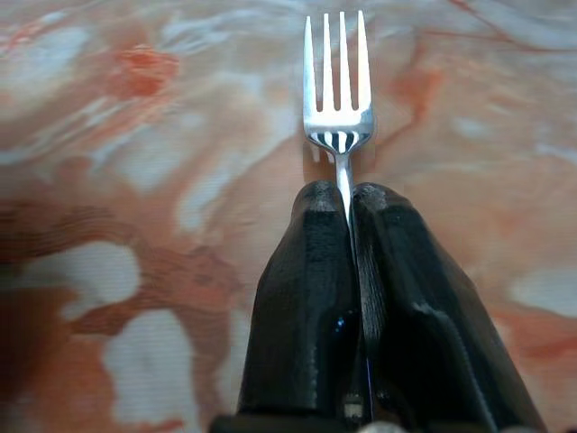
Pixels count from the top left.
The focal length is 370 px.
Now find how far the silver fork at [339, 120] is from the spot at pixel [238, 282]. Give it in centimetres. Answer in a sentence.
The direct distance between the spot at pixel [238, 282] and the silver fork at [339, 120] works out to 7.0 cm.
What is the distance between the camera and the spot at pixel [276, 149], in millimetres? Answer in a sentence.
The range from the camera to the spot at pixel [276, 149] is 129 mm.
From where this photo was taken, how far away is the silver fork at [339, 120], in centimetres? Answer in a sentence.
The distance from the camera to the silver fork at [339, 120] is 13.3 cm.
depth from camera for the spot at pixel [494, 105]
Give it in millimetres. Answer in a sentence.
The distance from the camera to the spot at pixel [494, 105] is 141 mm.
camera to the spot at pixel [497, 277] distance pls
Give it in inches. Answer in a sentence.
From the lens, the spot at pixel [497, 277] is about 3.9 in away.
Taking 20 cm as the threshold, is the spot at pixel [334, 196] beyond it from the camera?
No
